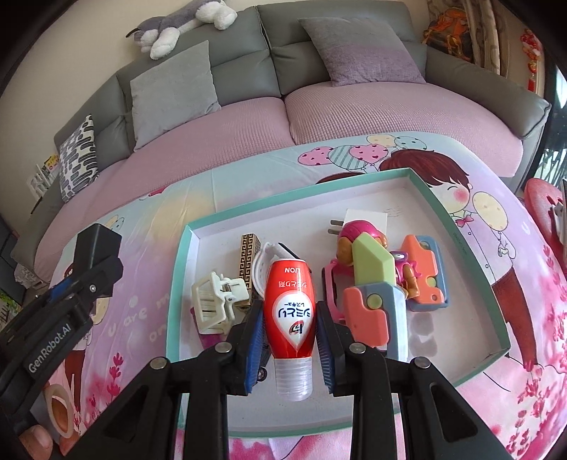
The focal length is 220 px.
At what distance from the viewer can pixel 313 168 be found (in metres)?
0.305

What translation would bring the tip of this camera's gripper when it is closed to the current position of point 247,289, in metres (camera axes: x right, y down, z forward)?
(-0.037, -0.001, 0.062)

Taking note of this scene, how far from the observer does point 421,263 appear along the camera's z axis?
164 mm

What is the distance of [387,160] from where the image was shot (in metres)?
0.281

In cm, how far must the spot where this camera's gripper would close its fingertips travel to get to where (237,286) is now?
7.2

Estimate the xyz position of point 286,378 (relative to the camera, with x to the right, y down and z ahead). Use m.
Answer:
(-0.001, 0.067, 0.100)

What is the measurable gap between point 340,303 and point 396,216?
0.410 ft

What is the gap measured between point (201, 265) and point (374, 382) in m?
0.232

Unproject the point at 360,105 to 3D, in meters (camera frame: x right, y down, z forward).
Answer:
(0.181, -0.361, 0.434)

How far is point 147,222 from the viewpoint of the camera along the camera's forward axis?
330 mm

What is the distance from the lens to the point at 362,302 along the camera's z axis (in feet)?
0.448

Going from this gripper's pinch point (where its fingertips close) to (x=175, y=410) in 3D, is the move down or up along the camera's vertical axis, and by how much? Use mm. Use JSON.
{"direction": "down", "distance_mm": 19}

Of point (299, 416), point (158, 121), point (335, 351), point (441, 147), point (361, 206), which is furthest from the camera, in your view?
point (158, 121)

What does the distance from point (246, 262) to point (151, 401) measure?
16.7 centimetres

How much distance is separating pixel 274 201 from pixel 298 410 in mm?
215

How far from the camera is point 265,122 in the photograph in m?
0.508

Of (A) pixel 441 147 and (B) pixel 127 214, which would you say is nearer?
(A) pixel 441 147

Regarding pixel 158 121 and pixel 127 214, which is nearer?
pixel 127 214

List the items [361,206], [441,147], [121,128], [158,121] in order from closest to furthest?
[361,206]
[441,147]
[158,121]
[121,128]

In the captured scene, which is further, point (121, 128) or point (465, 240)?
point (121, 128)

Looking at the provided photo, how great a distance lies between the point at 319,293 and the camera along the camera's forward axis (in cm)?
19.5

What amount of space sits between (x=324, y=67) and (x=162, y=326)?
0.955 metres

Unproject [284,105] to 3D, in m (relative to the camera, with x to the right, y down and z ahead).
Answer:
(-0.013, -0.544, 0.691)

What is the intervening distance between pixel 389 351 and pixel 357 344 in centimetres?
6.7

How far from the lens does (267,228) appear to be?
25.5cm

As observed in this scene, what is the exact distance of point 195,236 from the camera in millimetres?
265

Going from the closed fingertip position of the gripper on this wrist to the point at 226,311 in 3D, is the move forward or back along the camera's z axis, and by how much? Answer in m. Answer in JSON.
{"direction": "forward", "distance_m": 0.044}
